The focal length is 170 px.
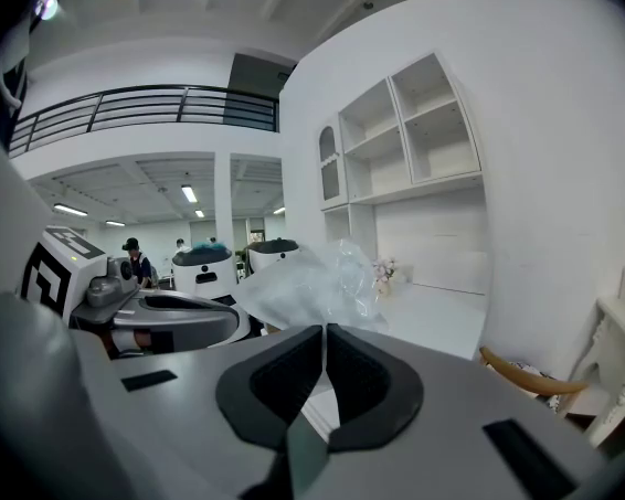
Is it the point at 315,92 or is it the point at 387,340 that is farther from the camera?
the point at 315,92

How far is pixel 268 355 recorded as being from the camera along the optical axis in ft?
0.233

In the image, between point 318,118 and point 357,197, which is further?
point 318,118

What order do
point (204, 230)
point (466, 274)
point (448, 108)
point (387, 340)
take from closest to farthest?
point (387, 340) < point (448, 108) < point (466, 274) < point (204, 230)

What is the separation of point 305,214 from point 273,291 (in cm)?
189.7

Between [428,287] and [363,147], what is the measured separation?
870mm

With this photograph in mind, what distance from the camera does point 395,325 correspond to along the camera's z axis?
1.669ft

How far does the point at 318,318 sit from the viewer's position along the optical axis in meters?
0.112

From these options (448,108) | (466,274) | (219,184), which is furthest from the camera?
(219,184)

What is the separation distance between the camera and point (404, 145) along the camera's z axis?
0.602 m

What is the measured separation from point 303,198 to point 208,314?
194.9 centimetres

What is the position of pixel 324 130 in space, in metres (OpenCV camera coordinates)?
(0.073, -0.861, 1.040)

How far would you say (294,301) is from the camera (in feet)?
0.379

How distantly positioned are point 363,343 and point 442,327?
0.559 metres

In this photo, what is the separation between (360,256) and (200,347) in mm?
152

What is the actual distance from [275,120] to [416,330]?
3.391m

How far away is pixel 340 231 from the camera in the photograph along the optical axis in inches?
49.96

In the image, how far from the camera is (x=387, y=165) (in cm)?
92.6

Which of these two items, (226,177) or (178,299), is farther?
(226,177)

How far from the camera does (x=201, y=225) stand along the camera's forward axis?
4.374m

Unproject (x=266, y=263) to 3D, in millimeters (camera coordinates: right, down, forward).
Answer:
(-445, 130, 1600)

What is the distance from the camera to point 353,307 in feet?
0.390

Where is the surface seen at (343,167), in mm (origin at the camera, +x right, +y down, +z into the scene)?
(187, -505, 935)
